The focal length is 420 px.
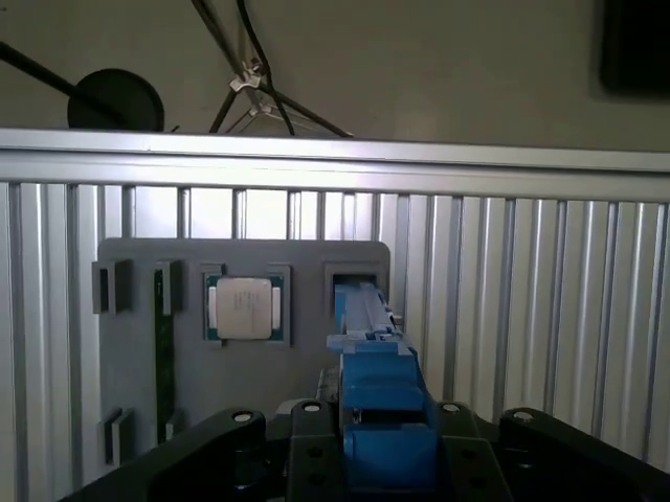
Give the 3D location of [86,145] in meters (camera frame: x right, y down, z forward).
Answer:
(-0.177, -0.079, 0.293)

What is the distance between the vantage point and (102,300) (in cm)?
27.6

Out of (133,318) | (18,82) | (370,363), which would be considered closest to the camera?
(370,363)

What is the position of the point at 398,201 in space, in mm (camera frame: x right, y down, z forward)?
(48, -42, 311)

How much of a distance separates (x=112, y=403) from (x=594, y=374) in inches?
14.32

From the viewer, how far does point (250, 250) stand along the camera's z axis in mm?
296

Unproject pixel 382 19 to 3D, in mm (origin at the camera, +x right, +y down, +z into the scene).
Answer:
(132, -652, 1128)

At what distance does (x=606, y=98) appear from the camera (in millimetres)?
1151

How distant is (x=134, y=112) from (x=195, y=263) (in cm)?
96.0

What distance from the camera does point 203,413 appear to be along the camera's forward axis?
29.9 cm

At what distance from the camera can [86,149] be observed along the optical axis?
0.29 m

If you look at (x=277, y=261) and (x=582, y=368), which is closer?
(x=277, y=261)

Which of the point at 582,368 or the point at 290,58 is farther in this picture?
the point at 290,58

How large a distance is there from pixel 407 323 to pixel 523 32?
117.5cm

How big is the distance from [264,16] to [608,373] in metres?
1.16

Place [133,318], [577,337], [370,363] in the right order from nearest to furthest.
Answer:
[370,363]
[133,318]
[577,337]

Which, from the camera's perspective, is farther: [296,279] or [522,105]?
[522,105]

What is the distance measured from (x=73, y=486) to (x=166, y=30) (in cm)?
115.9

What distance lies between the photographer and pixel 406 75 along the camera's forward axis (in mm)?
1133

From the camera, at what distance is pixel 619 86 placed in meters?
1.11

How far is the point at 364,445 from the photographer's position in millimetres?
100

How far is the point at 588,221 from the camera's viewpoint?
320 mm

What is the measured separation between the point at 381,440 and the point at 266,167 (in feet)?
0.78
